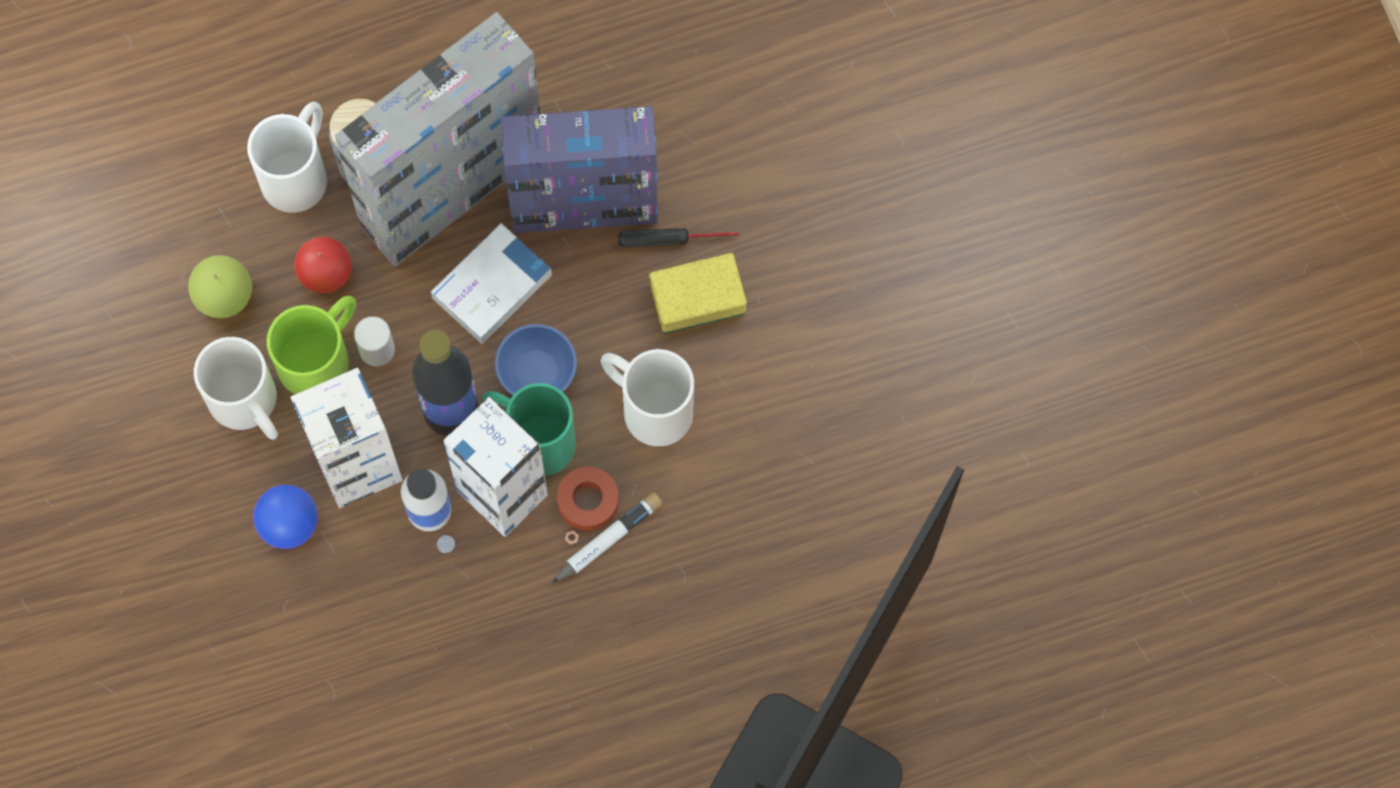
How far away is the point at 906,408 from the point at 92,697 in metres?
0.91

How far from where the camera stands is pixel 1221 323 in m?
3.27

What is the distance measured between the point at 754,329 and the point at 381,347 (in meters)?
0.40

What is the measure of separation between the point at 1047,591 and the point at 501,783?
607 millimetres

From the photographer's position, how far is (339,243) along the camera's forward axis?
3245 millimetres

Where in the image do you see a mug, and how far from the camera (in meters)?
(309, 345), 3.250 meters

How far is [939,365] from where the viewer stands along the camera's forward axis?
10.676ft

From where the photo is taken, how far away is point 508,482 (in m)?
3.03

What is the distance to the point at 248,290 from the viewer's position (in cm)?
323.0

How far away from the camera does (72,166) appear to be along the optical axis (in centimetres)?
331.1

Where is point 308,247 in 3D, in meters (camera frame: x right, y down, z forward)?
(-0.419, -0.157, 3.232)

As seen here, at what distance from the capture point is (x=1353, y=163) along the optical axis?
10.909 feet

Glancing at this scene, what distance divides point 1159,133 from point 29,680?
135.4cm

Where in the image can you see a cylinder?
(374,341)

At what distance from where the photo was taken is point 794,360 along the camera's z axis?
325.4 centimetres

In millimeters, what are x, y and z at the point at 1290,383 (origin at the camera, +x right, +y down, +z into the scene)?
(636, -11, 3252)
